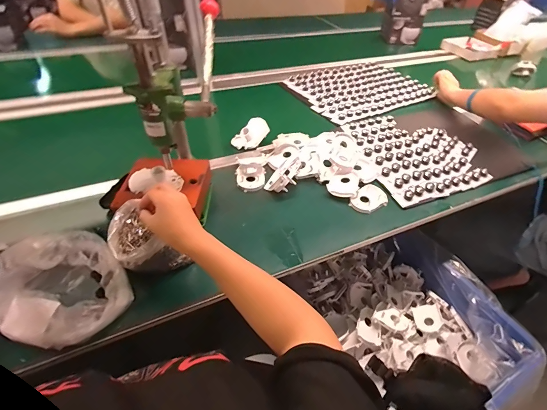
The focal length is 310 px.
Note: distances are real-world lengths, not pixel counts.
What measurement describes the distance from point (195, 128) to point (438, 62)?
1162 mm

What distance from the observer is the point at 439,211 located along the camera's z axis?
677mm

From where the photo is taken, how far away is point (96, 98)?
106.1 centimetres

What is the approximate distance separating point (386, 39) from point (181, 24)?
997 mm

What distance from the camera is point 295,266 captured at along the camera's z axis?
0.583 m

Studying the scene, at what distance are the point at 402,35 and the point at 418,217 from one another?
4.118 feet

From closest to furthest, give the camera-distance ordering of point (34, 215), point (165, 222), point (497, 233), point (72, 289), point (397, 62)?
point (165, 222) → point (72, 289) → point (34, 215) → point (497, 233) → point (397, 62)

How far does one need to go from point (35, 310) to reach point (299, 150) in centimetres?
58.9

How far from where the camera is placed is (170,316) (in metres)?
0.518

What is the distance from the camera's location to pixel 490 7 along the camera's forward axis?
1.693m

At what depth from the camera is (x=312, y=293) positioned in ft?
2.588

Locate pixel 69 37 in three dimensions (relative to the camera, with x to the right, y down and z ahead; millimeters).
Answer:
(-846, -703, 1419)

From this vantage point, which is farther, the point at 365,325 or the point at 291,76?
the point at 291,76

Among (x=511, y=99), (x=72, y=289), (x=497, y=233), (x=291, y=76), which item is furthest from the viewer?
(x=291, y=76)

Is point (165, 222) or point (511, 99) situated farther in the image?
point (511, 99)

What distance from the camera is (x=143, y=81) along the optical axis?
505mm

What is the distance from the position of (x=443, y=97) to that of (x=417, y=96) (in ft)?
0.291

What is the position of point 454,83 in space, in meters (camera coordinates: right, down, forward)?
(0.614, -0.412, 0.998)

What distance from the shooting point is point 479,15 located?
68.74 inches

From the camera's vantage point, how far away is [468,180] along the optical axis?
2.422 ft

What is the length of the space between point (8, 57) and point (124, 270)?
1227 mm

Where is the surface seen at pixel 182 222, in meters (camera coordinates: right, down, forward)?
(-0.123, 0.025, 0.450)

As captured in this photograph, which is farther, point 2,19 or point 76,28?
point 76,28
